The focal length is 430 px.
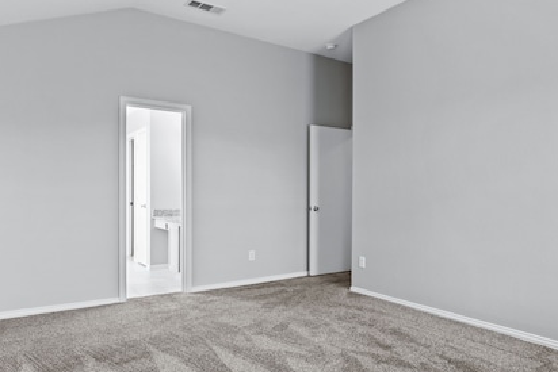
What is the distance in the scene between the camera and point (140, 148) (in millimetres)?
6705

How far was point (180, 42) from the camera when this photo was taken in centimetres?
464

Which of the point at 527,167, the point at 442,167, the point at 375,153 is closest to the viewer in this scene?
the point at 527,167

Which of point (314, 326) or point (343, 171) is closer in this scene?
point (314, 326)

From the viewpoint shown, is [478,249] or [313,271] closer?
[478,249]

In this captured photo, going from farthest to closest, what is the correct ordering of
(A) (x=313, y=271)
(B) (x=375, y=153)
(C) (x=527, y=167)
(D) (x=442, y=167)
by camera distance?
1. (A) (x=313, y=271)
2. (B) (x=375, y=153)
3. (D) (x=442, y=167)
4. (C) (x=527, y=167)

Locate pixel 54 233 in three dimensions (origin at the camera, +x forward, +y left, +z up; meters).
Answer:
(3.98, 2.00, -0.43)

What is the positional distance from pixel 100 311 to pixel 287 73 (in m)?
3.34

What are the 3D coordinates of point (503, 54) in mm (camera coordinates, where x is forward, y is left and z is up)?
(3202, -1707, 996)

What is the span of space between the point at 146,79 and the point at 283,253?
2480 mm

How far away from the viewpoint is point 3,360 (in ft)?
9.26

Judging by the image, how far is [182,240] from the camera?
4.62m

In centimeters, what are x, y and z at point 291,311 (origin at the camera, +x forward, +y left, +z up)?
(382, -12, -112)

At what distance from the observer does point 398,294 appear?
13.3 ft

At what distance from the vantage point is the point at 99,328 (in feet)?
11.4

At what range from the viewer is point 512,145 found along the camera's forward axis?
10.2ft

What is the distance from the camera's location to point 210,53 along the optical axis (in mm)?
4808

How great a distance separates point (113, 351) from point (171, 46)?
9.96ft

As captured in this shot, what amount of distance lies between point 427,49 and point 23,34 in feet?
11.6

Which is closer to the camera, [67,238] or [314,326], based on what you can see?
[314,326]

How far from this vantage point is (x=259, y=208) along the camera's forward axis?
5.07 metres

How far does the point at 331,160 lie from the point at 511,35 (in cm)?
276

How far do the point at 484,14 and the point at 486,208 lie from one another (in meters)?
1.53
